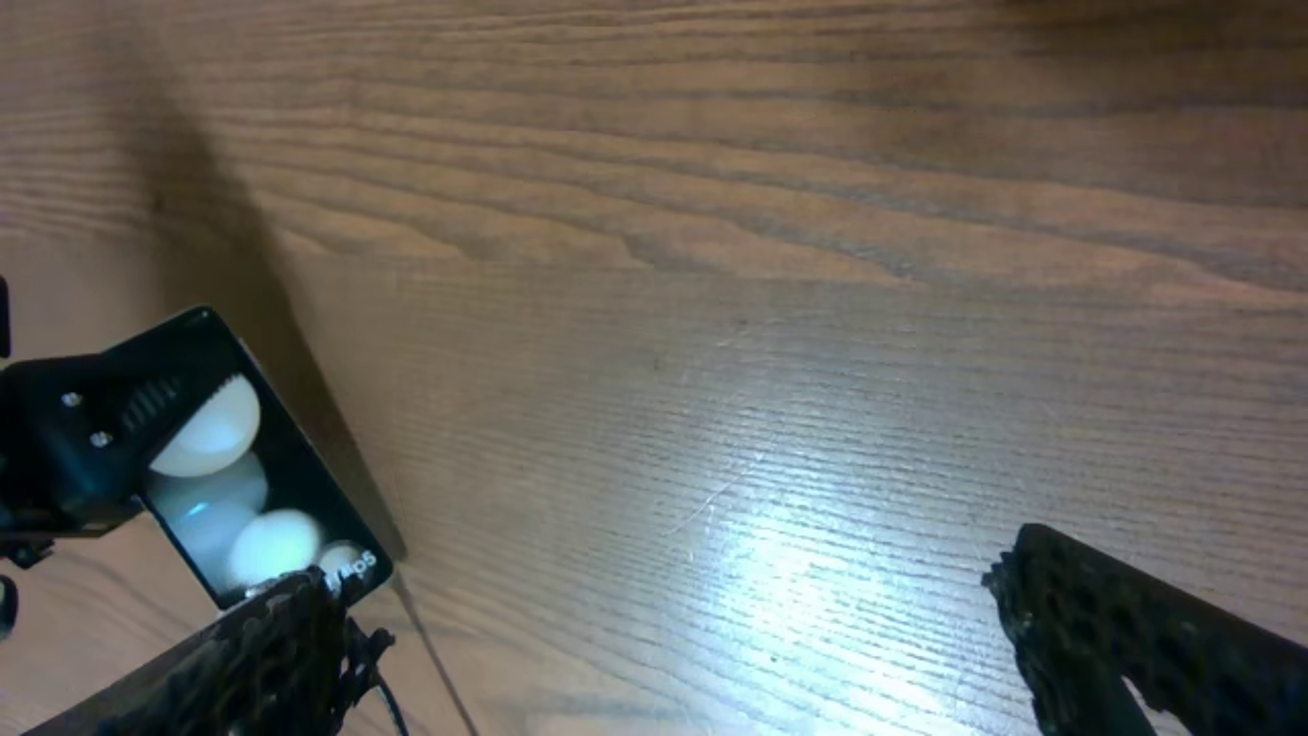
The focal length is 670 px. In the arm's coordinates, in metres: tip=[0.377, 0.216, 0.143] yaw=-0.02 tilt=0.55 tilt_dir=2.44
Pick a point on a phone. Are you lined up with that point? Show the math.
Phone: at (248, 501)
Going straight down, the gripper lands at: (837, 431)
Error right in the image ≈ -0.259 m
Error up in the image ≈ -0.049 m
Image right, in the arm's axes = (cos(yaw), sin(yaw)) = (cos(-0.02), sin(-0.02)) = (1.000, -0.020)
Image up, in the arm's axes = (-sin(yaw), cos(yaw)) = (0.020, 1.000)
Move = error right × image right + error up × image up = -0.259 × (1.000, -0.020) + (-0.049) × (0.020, 1.000) = (-0.260, -0.044) m
New position = tip + move = (0.377, 0.216) + (-0.260, -0.044) = (0.117, 0.172) m
Length of the move = √((-0.260)² + (-0.044)²) = 0.264 m
Lined up (within 0.02 m)? 0.264 ≥ 0.02, so no
